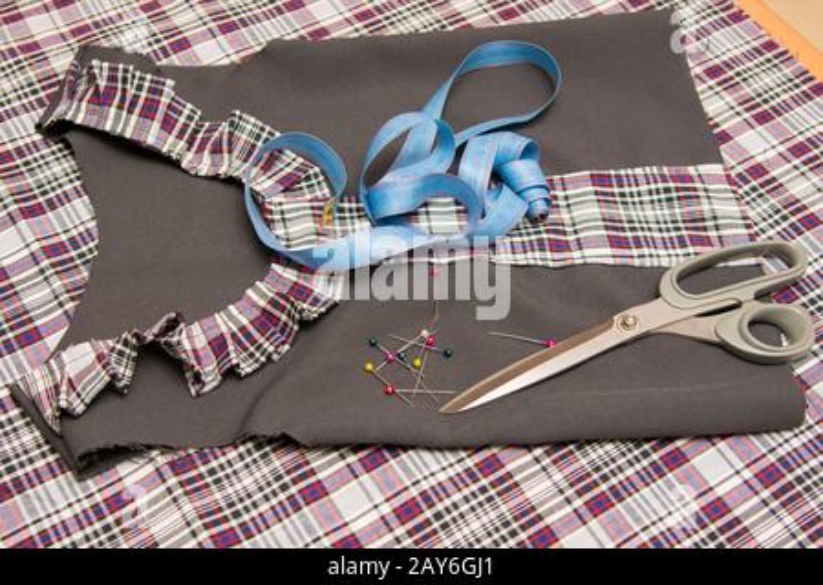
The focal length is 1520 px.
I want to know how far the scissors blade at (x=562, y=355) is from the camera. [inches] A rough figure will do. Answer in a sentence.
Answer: Looking through the camera, the scissors blade at (x=562, y=355) is about 35 inches away.
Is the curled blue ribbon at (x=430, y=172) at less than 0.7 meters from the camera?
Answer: Nope
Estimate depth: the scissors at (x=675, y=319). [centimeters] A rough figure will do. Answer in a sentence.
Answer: Measured from the camera, the scissors at (x=675, y=319) is 90 centimeters away.
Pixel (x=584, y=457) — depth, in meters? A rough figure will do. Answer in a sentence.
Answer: The estimated depth of pixel (x=584, y=457) from the camera is 0.89 meters.
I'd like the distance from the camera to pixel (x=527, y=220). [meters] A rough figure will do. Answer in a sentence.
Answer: From the lens, pixel (x=527, y=220) is about 0.95 meters away.
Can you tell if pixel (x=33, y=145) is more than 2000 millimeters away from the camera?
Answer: Nope
